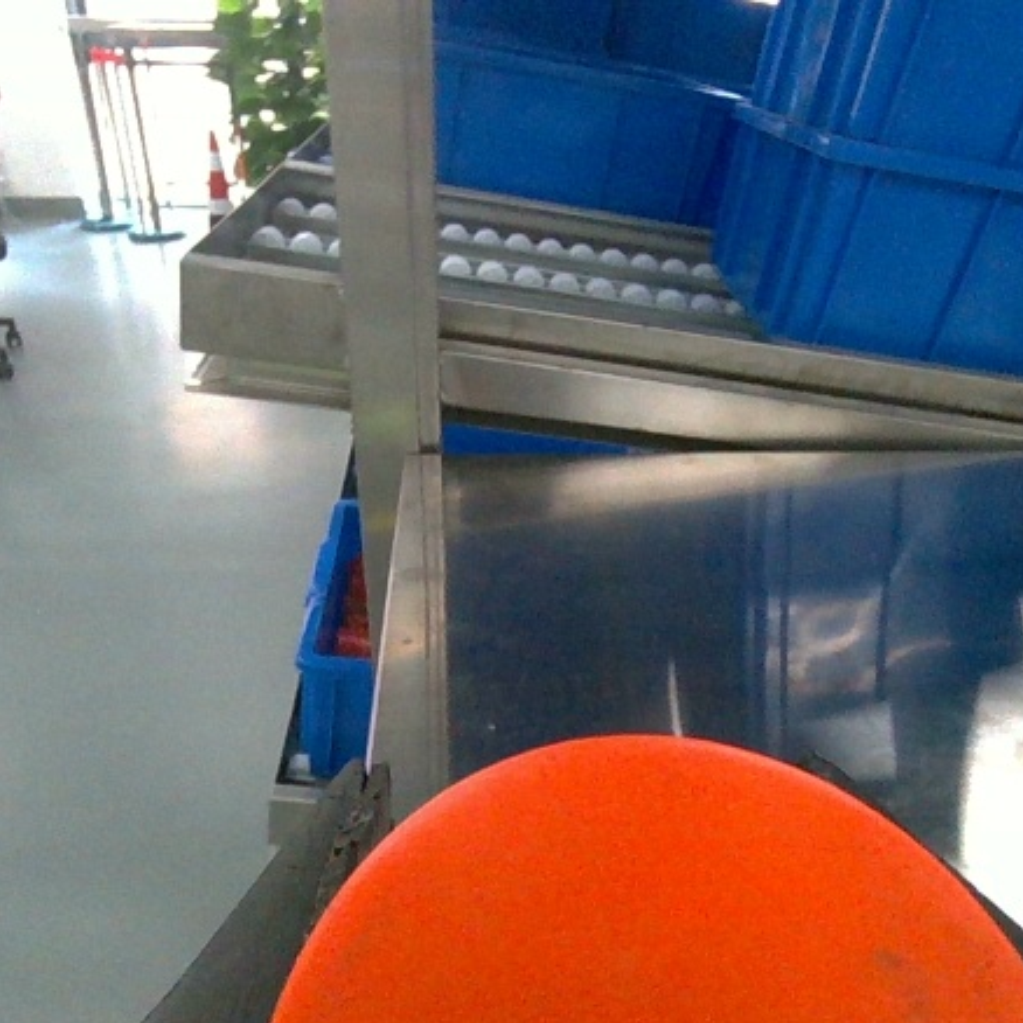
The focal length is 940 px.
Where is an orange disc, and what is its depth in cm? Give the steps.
Location: (669, 947)
Edge pixels: (316, 927), (1000, 927)
Size in the image = 1000 - 316 = 684 px
Real size ≈ 5.1 cm
Depth = focal length * real size / size in the image = 940 * 5.1 / 684 = 7.0 cm
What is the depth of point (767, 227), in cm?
85.7
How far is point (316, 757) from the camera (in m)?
1.027
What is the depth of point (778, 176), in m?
0.841
